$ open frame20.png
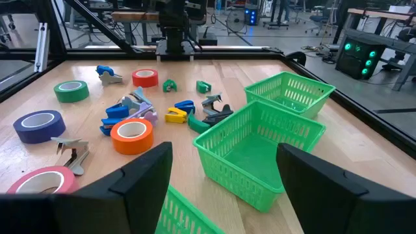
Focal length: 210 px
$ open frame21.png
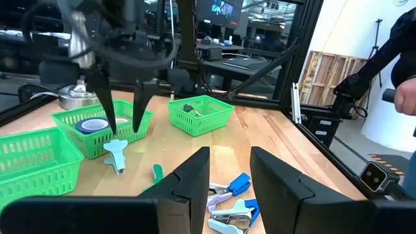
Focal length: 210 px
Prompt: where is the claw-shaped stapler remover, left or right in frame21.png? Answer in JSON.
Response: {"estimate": "left"}

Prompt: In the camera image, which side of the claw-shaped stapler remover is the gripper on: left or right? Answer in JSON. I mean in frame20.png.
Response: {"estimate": "right"}

